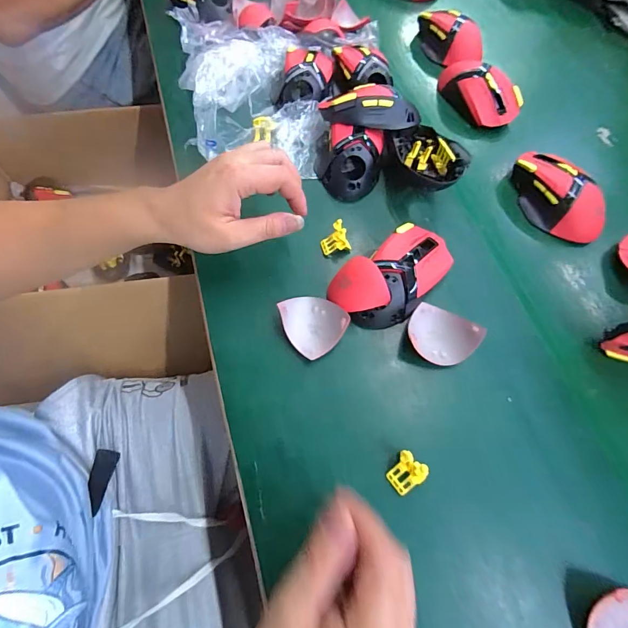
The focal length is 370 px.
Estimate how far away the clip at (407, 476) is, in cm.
29.3
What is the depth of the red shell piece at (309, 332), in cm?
34.8
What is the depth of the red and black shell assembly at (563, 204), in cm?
41.0
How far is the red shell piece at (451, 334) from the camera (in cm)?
34.3
